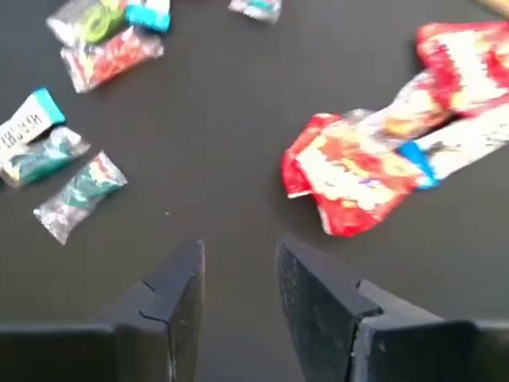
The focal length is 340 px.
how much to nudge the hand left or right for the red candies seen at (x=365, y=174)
9.0 cm to the right

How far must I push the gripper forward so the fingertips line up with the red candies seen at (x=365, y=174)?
11.8 cm

